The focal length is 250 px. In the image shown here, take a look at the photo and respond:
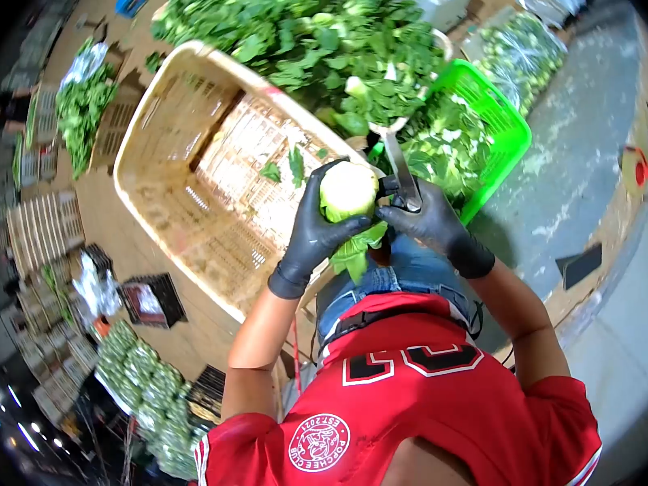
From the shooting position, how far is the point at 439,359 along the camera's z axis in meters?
0.20

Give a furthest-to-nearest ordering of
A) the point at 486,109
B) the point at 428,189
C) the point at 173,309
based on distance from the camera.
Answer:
the point at 173,309
the point at 486,109
the point at 428,189

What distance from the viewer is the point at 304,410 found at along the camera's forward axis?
0.21 m

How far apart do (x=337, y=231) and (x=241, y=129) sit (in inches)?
27.80

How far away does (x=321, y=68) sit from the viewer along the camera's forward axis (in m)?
0.55

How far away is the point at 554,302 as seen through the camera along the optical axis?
0.42 metres

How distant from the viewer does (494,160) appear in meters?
0.92

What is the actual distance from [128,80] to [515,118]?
2.45m

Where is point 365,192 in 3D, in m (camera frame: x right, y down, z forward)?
(0.043, -0.053, 0.253)

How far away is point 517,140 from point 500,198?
11.06 inches

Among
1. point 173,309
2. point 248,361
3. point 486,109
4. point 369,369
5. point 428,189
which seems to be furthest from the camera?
point 173,309

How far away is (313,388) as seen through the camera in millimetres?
218

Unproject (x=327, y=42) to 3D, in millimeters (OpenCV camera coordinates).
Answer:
(4, -511, 485)

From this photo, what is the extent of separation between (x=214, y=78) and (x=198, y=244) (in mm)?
528

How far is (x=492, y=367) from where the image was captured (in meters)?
0.18

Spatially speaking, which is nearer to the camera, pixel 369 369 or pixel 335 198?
pixel 369 369

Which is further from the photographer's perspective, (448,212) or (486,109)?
(486,109)

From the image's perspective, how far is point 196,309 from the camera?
5.884ft

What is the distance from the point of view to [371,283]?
445 mm

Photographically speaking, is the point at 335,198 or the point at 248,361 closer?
the point at 335,198

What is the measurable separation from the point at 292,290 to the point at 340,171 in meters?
0.16

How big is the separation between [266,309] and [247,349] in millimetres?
72

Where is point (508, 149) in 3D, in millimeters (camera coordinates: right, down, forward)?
(819, -421, 826)
